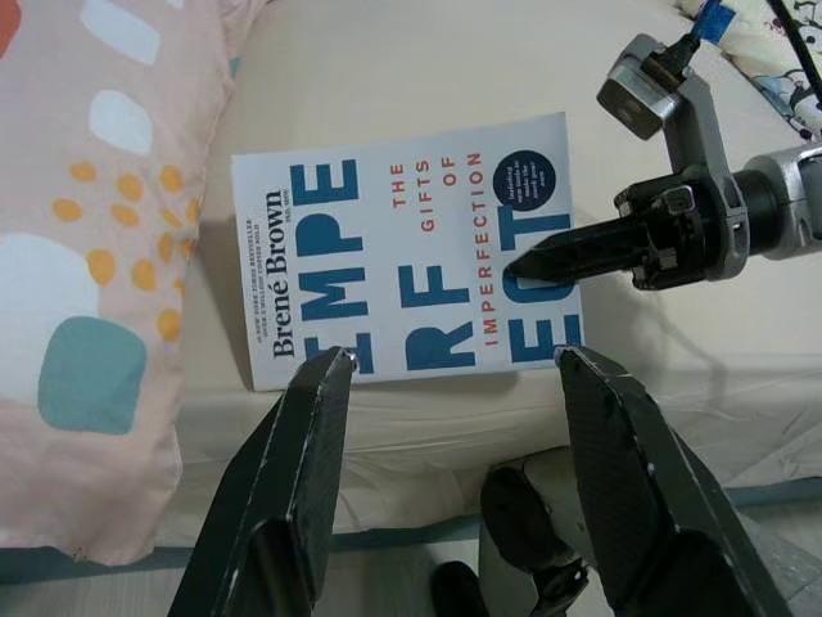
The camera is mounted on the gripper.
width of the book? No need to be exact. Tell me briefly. 163mm, roughly.
